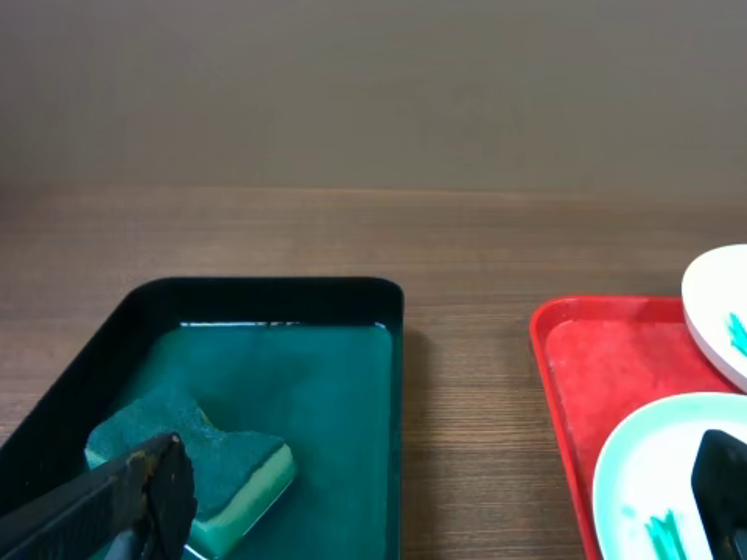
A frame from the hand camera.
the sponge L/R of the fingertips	left
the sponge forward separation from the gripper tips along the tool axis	4 inches
